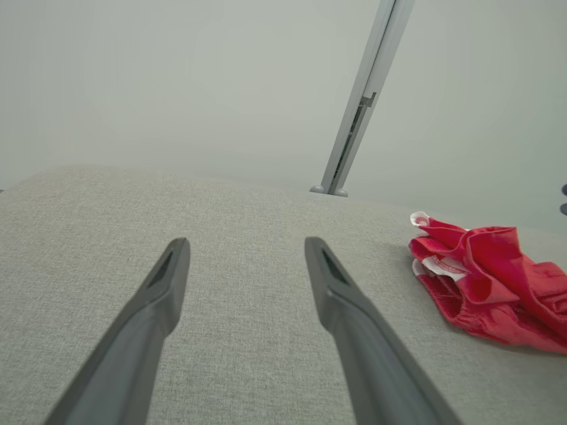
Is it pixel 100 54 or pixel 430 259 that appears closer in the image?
pixel 430 259

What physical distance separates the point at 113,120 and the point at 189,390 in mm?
743

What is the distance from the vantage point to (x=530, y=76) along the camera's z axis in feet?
2.484

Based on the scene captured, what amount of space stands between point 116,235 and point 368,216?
340mm

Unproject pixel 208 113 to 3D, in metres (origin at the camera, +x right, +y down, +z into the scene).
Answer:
(-0.190, -0.253, 0.728)

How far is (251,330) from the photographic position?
0.222 metres

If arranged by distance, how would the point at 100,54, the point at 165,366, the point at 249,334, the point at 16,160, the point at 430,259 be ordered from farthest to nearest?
the point at 16,160, the point at 100,54, the point at 430,259, the point at 249,334, the point at 165,366

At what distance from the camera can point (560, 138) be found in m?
0.852

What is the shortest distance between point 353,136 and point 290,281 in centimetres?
61.9

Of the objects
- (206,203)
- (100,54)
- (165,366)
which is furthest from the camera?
(100,54)

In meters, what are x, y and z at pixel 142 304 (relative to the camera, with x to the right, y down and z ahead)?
(-0.035, 0.023, 0.069)

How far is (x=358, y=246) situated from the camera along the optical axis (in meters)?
0.356

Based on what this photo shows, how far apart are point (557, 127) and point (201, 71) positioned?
3.117 ft

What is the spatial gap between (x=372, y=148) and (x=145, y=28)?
24.64 inches

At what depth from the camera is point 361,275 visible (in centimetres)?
30.6

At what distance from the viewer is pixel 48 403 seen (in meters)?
0.148

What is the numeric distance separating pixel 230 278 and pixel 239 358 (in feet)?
0.257

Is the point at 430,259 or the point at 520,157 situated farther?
the point at 520,157

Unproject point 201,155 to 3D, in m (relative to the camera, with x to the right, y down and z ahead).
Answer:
(-0.227, -0.157, 0.783)

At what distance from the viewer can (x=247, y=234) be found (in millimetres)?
330

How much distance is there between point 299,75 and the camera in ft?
2.318

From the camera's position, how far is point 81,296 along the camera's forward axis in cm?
21.4

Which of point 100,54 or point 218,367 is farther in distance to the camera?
point 100,54
